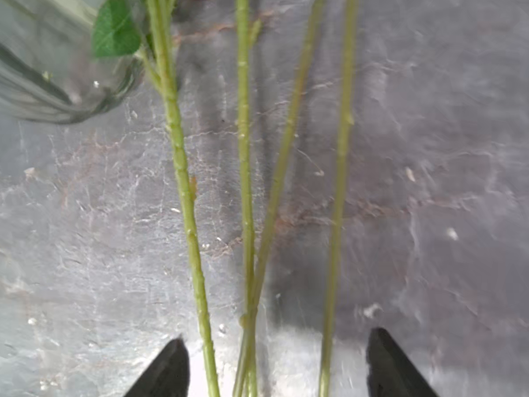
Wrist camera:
If a sheet were pulled sideways across the picture so it covered the thin green stem at column 157, row 9 before the long green stem at column 346, row 121, which side would it come from, right or left?
left
After rotating the image 360 degrees, does the thin green stem at column 157, row 9 appear to the left of the long green stem at column 346, row 121?
yes
